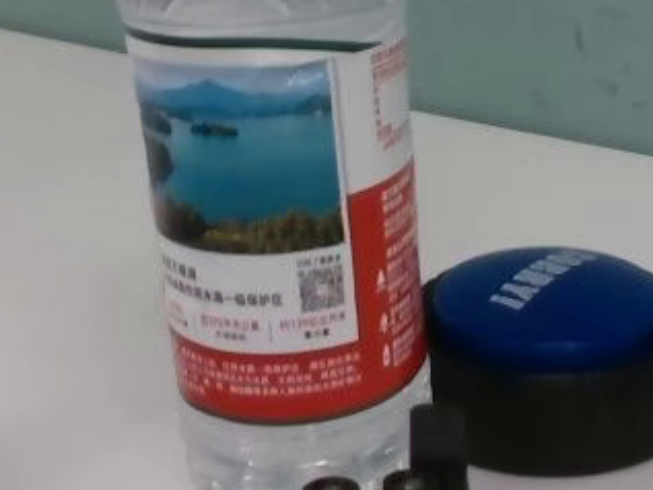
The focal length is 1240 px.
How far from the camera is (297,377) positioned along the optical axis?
0.927 feet

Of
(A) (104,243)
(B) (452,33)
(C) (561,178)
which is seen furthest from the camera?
(B) (452,33)

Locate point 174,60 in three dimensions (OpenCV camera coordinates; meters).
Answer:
(-0.031, -0.038, 0.261)

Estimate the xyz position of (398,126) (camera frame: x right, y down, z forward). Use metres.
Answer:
(0.016, -0.026, 0.278)

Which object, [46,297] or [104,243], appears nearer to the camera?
[46,297]

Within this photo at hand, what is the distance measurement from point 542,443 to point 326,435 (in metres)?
0.062

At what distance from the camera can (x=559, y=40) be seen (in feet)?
1.852

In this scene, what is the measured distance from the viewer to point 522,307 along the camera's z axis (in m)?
0.332

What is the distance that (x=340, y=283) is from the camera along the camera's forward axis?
0.276m

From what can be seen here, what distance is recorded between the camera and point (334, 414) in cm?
28.8

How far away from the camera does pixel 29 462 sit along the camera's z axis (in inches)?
14.04

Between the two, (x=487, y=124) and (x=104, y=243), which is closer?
(x=104, y=243)

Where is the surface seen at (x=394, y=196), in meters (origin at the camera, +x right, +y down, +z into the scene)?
(0.015, -0.011, 0.279)

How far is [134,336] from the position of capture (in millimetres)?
423

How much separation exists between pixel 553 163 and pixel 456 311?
232mm

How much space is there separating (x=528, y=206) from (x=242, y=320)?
254 millimetres

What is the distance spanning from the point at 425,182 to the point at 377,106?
0.278 meters

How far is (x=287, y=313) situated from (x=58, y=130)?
0.391m

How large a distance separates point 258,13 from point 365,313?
0.238 feet

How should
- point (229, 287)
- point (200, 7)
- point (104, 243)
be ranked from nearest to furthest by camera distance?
point (200, 7) → point (229, 287) → point (104, 243)

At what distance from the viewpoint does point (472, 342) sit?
0.323 metres

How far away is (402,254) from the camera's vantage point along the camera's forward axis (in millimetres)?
287

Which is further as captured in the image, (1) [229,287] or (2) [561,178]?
(2) [561,178]
